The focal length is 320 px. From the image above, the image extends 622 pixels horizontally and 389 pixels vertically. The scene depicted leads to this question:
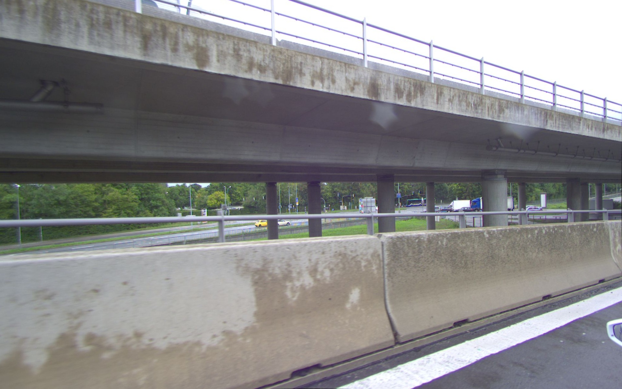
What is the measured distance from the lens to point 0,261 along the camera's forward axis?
40.3m

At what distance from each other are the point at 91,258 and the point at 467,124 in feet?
143

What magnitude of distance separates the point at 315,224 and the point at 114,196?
6877 centimetres

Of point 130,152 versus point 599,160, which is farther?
point 599,160

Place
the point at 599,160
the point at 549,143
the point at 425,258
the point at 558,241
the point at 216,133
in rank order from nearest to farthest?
the point at 425,258, the point at 558,241, the point at 216,133, the point at 549,143, the point at 599,160

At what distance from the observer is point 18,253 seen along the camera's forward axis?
136 feet

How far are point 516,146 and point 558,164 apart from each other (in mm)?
5358

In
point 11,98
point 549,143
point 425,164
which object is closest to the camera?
point 11,98

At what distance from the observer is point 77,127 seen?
7.22 meters

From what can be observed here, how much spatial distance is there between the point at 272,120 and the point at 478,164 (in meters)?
11.1

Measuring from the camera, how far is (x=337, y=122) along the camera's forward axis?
1002 centimetres

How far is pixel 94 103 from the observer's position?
20.6ft

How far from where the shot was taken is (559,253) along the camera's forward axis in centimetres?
525

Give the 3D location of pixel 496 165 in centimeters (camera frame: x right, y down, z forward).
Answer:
(940, -154, 1640)

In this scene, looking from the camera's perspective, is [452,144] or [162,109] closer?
[162,109]

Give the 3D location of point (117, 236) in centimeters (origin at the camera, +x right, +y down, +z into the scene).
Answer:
(-3708, 725, 6027)

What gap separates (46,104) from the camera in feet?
19.2

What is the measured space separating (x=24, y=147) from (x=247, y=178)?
18.5 meters

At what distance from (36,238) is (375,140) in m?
79.4

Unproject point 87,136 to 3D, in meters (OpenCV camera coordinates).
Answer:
(-5.25, -1.35, 7.40)

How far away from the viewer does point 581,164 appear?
69.3 ft

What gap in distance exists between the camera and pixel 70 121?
713 cm

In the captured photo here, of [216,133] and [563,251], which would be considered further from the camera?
[216,133]
